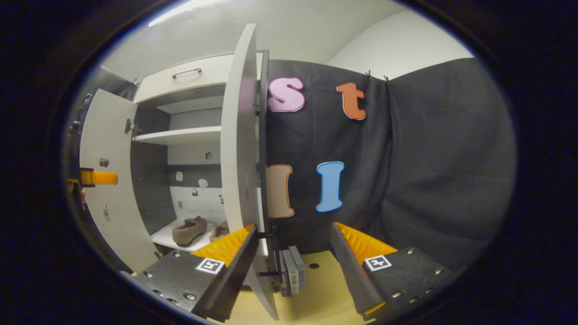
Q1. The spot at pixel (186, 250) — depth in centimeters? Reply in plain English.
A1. 38 cm.

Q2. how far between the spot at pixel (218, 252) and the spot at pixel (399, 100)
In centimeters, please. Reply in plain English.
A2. Approximately 119 cm.

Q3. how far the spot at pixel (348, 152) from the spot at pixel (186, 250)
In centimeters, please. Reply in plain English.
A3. Straight line: 92 cm.

